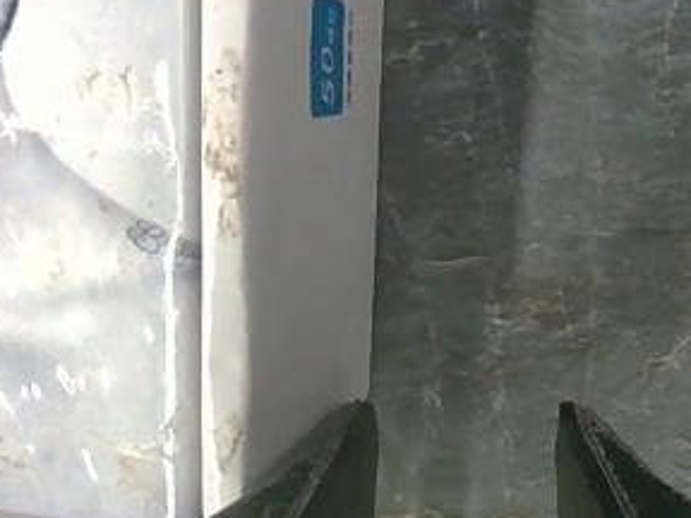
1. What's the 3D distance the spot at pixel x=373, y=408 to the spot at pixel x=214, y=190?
Approximately 62 millimeters.
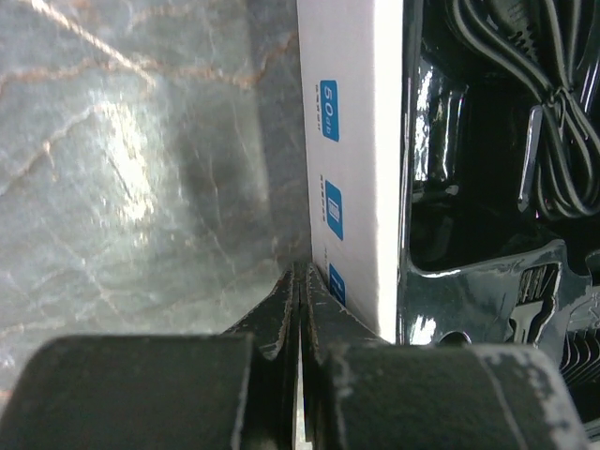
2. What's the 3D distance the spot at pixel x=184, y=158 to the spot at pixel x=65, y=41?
Approximately 47 millimeters.
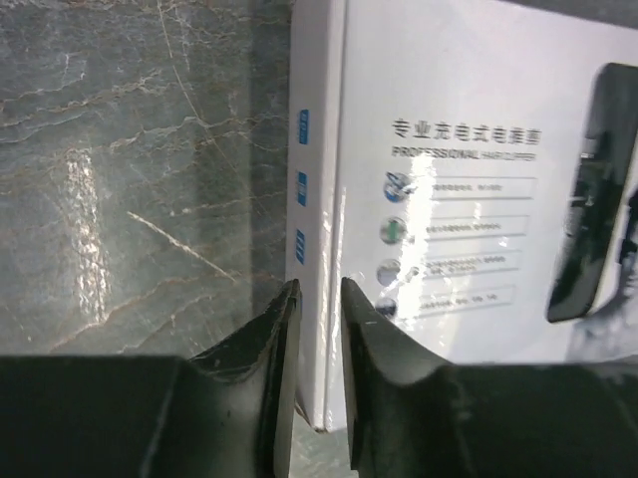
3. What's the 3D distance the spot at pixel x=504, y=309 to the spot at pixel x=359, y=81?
Approximately 150 millimeters.
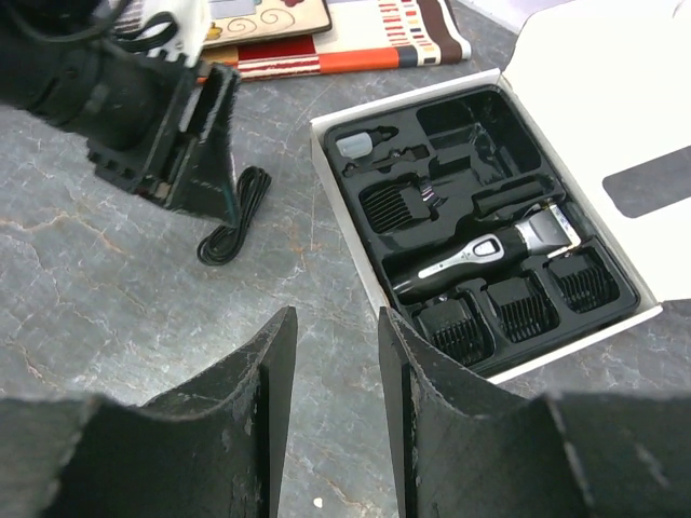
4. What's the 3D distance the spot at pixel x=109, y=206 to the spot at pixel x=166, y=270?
Approximately 97 millimeters.
